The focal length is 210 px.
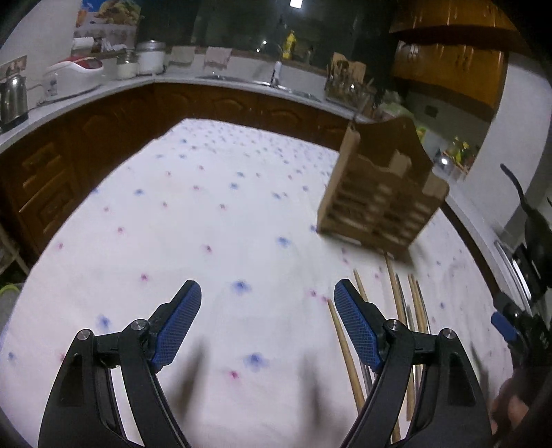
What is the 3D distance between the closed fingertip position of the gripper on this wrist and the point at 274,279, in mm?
79

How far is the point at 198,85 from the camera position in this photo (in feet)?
3.364

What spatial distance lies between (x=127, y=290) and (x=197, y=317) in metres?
0.068

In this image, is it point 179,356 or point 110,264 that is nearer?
point 179,356

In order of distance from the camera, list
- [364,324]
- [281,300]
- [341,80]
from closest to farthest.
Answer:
1. [364,324]
2. [281,300]
3. [341,80]

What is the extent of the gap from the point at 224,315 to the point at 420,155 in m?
0.312

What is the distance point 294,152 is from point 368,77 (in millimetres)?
1681

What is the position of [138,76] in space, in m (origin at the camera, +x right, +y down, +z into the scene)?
(-0.914, -1.081, 1.043)

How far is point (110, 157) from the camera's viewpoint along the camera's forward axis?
0.884 metres

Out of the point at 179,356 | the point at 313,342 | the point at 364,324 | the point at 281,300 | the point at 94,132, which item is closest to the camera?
the point at 364,324

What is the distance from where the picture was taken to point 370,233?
0.854 feet

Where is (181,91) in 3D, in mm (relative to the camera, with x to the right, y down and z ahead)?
(-515, -829, 1047)

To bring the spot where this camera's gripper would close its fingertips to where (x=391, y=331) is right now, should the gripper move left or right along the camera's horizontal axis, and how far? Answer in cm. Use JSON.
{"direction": "right", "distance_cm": 5.0}

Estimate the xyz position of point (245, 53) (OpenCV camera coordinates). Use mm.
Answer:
(-161, -1373, 1277)

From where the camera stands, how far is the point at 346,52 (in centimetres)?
126.1

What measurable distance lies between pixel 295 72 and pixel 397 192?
1.634 meters

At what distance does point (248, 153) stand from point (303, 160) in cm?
12.1

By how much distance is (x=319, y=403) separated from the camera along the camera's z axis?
0.399ft

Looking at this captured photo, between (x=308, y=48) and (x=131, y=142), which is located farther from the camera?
(x=308, y=48)

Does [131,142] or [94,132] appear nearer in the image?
[94,132]

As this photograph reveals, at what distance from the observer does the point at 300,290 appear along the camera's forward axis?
203 mm

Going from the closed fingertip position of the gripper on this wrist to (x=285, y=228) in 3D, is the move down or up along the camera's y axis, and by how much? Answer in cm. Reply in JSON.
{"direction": "up", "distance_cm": 3.3}

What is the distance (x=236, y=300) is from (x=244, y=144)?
359mm

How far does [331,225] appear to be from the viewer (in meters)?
0.268

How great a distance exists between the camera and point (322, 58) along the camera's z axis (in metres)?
1.312

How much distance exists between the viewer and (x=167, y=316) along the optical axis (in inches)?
3.11

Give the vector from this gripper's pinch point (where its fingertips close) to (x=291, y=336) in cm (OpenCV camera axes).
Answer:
(2.2, 6.0, 3.4)
